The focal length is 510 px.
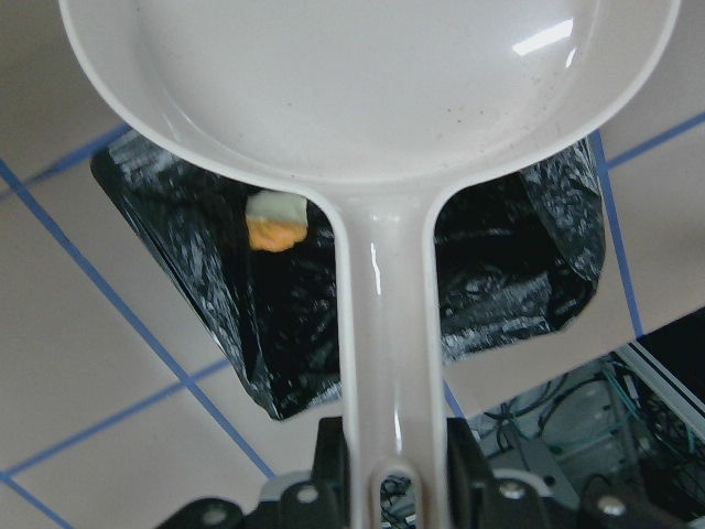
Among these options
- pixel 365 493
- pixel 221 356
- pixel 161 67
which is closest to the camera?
pixel 365 493

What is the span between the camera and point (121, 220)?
417 millimetres

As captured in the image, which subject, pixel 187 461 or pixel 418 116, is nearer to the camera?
pixel 418 116

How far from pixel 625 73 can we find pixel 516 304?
0.916ft

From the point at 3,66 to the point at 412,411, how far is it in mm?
394

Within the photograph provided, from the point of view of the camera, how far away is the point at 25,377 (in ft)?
1.492

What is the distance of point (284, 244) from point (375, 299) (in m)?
0.256

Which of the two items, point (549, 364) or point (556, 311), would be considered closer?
point (556, 311)

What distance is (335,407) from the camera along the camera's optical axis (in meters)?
0.509

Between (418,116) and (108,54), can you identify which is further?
(418,116)

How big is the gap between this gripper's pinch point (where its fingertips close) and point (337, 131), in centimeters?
12.9

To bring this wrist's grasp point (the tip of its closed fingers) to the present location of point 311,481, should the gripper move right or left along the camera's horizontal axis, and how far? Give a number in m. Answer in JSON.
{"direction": "left", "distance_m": 0.022}

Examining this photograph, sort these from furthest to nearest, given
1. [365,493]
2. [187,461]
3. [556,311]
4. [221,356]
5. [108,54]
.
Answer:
[187,461] → [221,356] → [556,311] → [108,54] → [365,493]

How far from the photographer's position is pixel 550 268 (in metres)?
0.424

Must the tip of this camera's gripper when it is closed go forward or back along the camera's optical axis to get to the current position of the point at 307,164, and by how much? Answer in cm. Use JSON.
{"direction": "forward", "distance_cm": 5.6}

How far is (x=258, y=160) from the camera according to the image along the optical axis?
215 millimetres

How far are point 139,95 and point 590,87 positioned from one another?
0.167 meters

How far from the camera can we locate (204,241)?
1.285 ft

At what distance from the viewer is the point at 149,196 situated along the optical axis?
1.238 feet

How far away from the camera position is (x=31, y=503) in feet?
1.651

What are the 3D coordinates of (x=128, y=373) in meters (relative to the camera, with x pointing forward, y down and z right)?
(0.467, 0.099, -0.206)

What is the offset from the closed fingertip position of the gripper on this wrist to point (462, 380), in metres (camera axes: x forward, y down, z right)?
(0.359, 0.060, 0.097)

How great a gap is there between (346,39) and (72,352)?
0.381m

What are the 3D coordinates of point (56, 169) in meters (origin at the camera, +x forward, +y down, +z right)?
(0.395, -0.074, -0.230)

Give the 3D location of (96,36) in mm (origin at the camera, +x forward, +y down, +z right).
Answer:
(177, -79, -89)

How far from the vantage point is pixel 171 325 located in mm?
456

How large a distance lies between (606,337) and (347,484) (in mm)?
471
